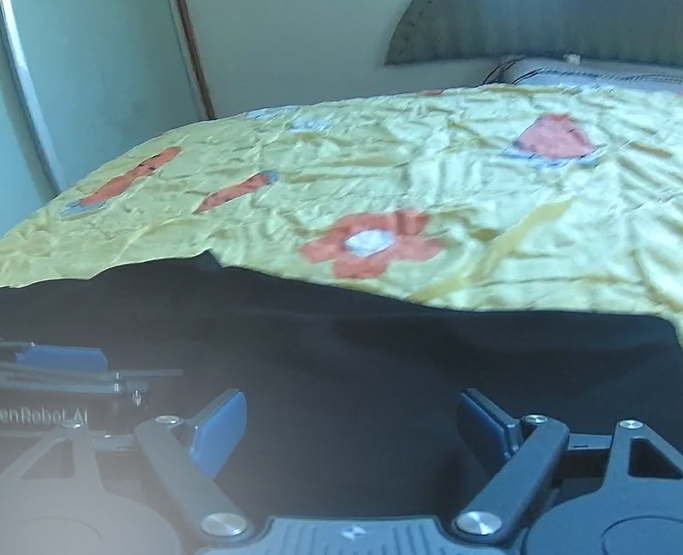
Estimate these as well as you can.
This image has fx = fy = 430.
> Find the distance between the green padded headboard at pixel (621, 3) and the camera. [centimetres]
97.6
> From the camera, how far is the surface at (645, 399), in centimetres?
15.7
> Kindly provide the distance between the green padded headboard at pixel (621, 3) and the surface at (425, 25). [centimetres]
67.4
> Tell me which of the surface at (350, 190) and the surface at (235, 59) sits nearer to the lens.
surface at (350, 190)
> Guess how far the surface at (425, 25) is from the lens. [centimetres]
125.6
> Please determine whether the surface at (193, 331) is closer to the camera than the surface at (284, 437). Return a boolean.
False
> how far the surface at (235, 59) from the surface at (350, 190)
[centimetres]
144.9
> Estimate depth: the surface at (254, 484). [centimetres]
16.8
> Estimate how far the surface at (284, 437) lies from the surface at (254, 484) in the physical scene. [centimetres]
2.7
